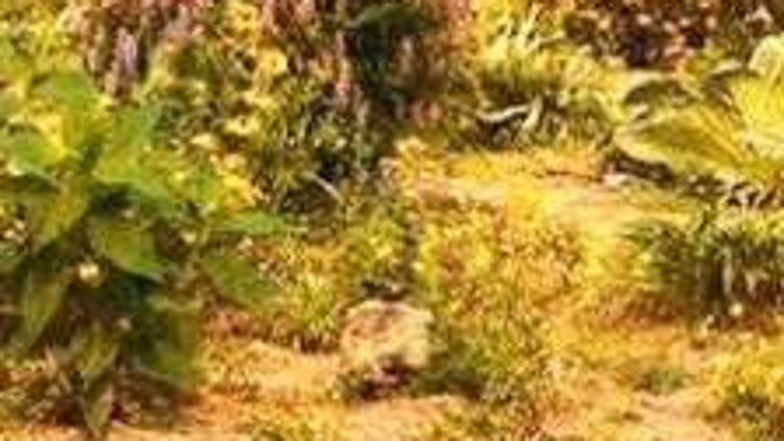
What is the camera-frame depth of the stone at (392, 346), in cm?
603.9
